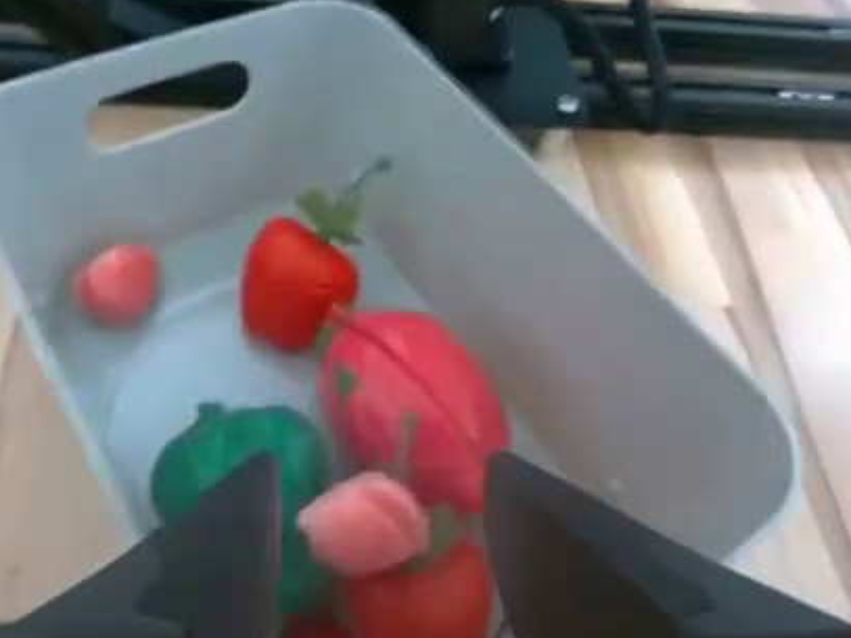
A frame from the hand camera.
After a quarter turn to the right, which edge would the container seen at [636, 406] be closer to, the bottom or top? bottom
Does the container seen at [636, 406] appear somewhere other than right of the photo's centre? no
